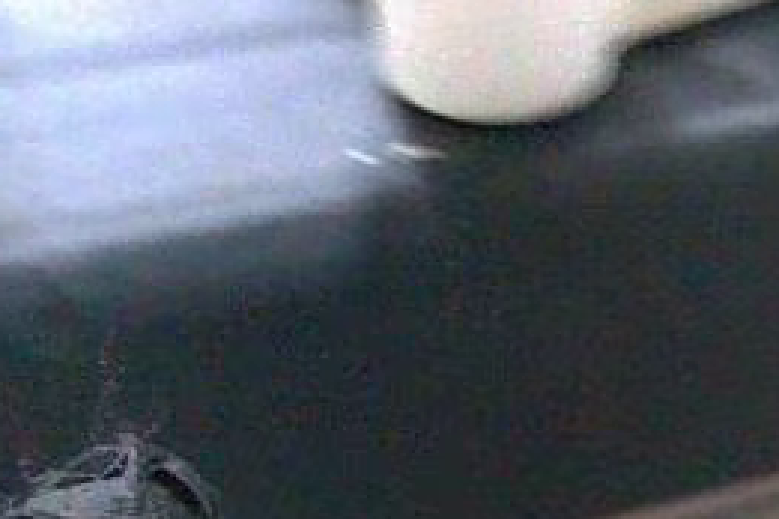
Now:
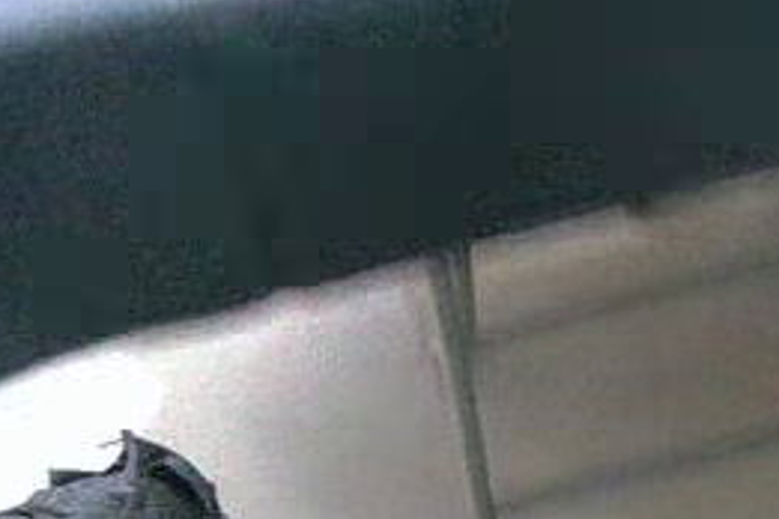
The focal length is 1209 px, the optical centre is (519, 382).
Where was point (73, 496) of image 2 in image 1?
on the gripper
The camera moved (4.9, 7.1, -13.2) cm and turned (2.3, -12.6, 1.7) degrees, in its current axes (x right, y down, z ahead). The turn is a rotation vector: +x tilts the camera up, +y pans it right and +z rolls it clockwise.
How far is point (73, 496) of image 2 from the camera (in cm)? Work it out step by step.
Match in image 1: it moves with the camera, so can't triangulate
Estimated depth ≈ 8.6 cm
